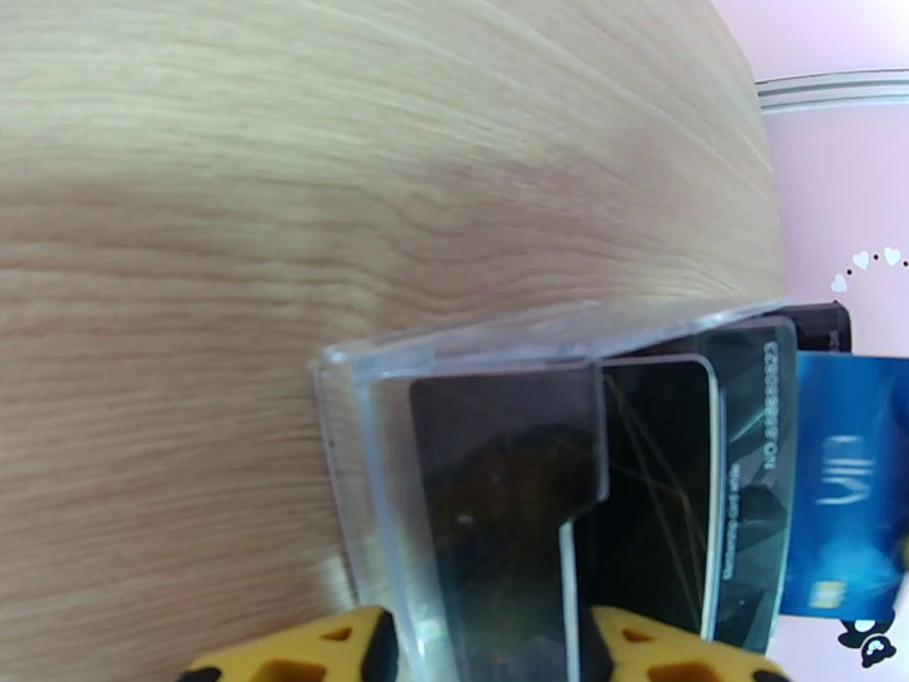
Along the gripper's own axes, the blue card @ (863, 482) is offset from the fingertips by 4 inches to the right, 0 inches up and 1 inch forward.
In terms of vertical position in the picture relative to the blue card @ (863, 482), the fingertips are further down.
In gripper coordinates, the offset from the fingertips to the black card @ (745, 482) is 2 inches to the right, 1 inch up and 1 inch forward.
